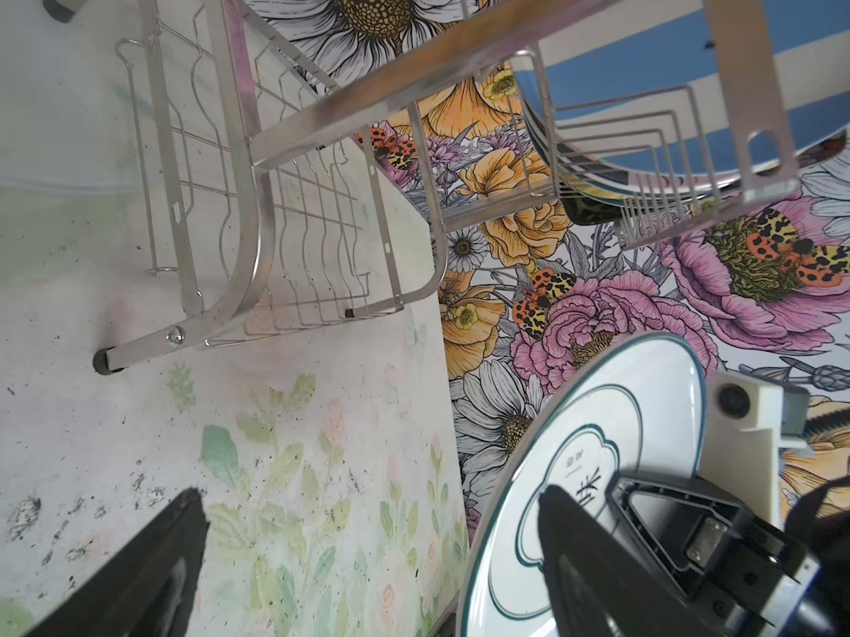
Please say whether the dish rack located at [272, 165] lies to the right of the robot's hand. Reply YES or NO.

NO.

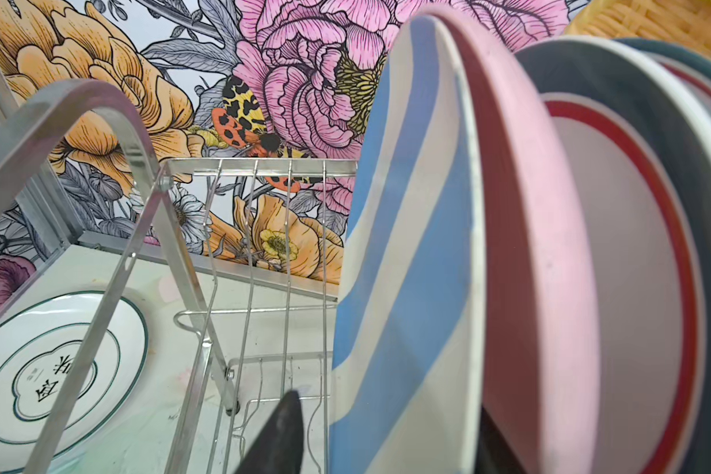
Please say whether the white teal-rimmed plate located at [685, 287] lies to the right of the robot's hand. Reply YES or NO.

YES.

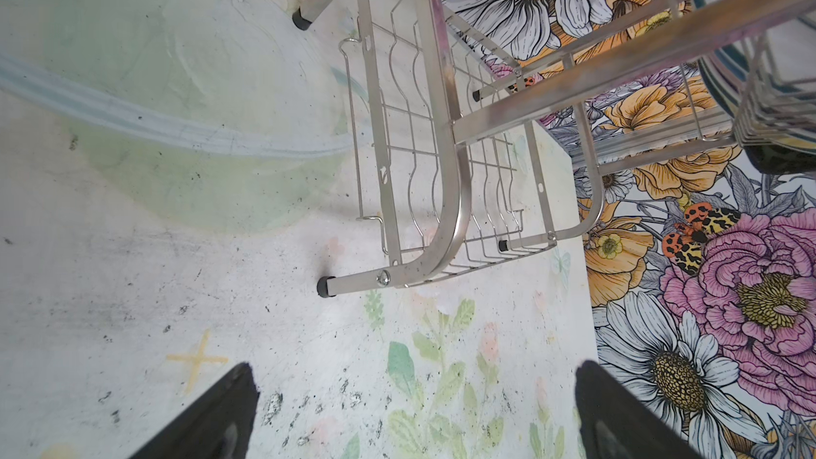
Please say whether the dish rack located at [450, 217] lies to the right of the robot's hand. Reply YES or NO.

YES.

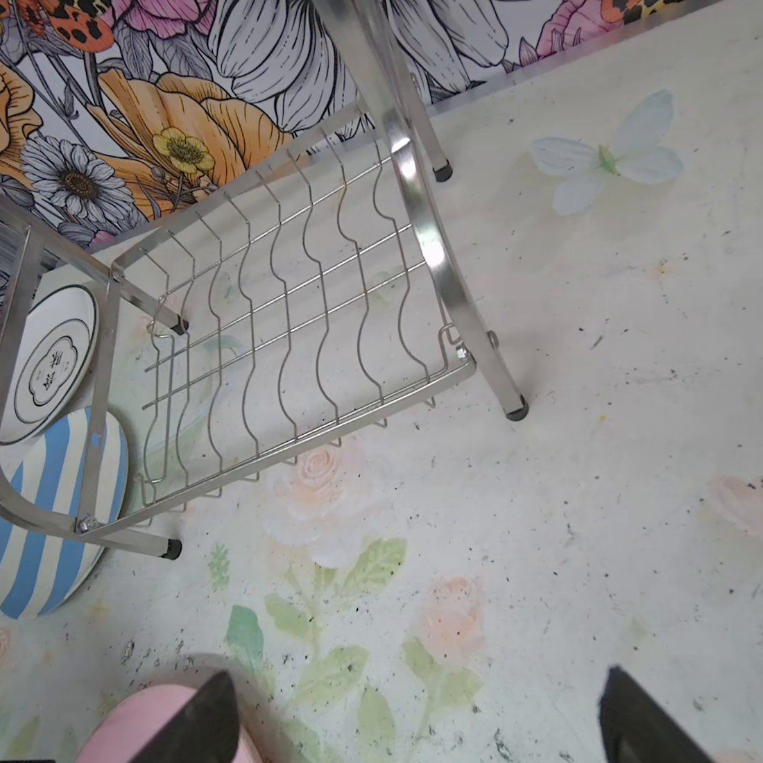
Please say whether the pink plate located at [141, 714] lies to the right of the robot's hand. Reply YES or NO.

NO.

